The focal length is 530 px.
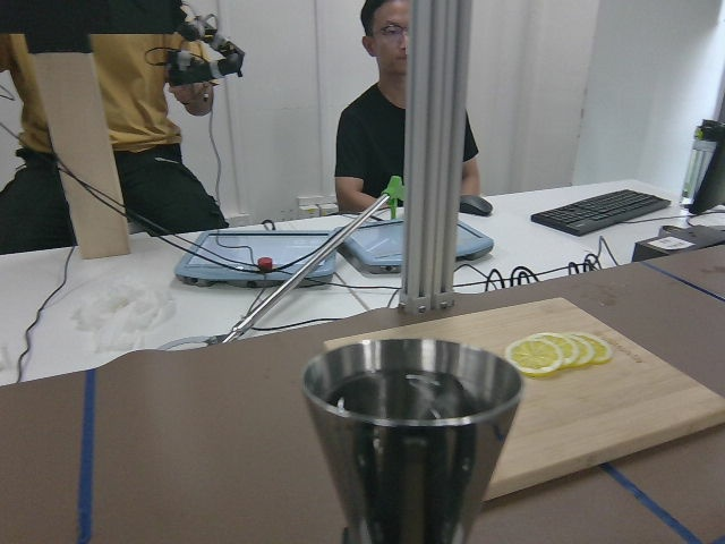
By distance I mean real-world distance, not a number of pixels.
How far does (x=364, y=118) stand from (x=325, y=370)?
5.308ft

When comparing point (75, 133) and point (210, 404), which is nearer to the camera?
point (210, 404)

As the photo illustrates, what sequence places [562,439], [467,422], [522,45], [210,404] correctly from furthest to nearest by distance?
[522,45]
[210,404]
[562,439]
[467,422]

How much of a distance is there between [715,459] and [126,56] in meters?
1.49

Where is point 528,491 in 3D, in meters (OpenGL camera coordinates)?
(0.130, -0.171, -0.415)

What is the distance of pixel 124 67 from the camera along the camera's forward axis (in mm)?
1379

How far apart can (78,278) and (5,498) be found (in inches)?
26.66

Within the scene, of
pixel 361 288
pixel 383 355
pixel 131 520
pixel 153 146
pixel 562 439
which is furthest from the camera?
pixel 153 146

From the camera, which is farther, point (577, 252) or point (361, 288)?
point (577, 252)

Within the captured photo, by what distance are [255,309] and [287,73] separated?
182.9cm

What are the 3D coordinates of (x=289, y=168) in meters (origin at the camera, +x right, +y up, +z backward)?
(-0.356, 0.515, -2.544)

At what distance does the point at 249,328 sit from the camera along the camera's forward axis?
2.649ft

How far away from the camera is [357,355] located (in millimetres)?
137

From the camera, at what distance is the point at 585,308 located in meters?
0.69

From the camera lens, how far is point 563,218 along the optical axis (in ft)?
4.29

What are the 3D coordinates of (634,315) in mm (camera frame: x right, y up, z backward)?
(351, -53, -681)

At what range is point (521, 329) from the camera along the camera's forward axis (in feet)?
2.01

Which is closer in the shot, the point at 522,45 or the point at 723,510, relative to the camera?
the point at 723,510

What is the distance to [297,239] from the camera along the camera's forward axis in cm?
112.0

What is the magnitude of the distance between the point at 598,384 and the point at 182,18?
96.4 cm

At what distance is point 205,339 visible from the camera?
0.79m

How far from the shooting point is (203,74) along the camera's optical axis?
1.08 metres

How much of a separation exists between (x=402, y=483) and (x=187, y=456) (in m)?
0.40
